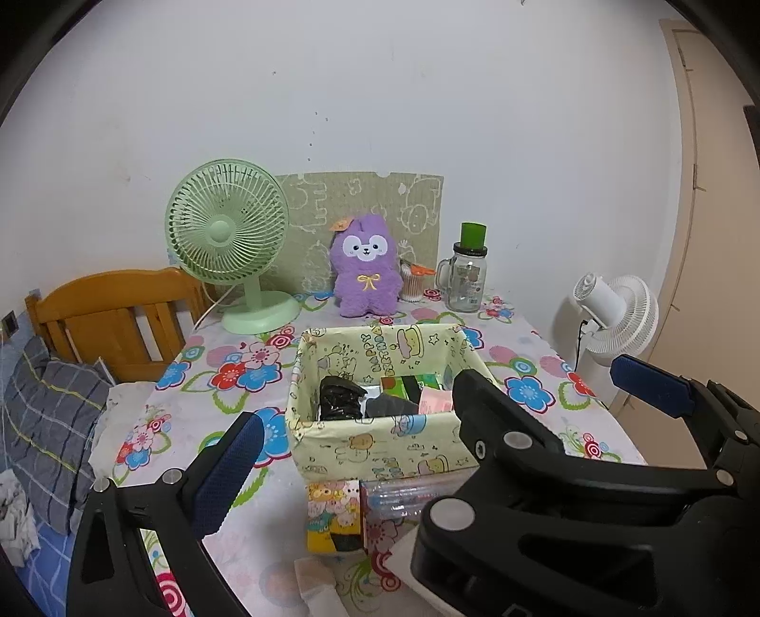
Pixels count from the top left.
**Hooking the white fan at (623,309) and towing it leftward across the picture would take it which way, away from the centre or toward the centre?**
Toward the centre.

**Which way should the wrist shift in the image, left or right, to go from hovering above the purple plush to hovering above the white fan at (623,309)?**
Right.

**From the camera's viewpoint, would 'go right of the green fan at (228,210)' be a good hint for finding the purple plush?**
Yes.

